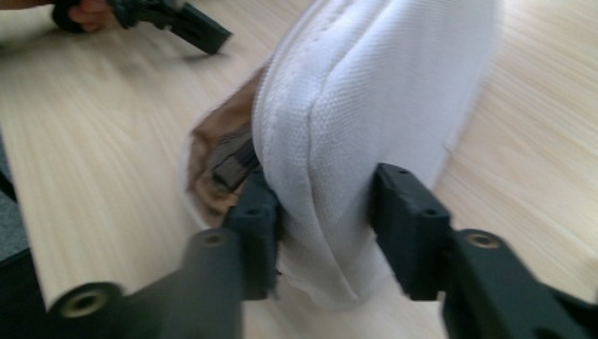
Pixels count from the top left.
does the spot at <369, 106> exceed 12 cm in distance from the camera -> no
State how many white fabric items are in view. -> One
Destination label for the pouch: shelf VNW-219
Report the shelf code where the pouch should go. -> VNW-219
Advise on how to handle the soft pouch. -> Grip it gently but firmly by the fabric and keep its opening upright so nothing falls out.
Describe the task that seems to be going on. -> A gripper is holding an open white fabric pouch over a table, perhaps to move it or get at what is inside.
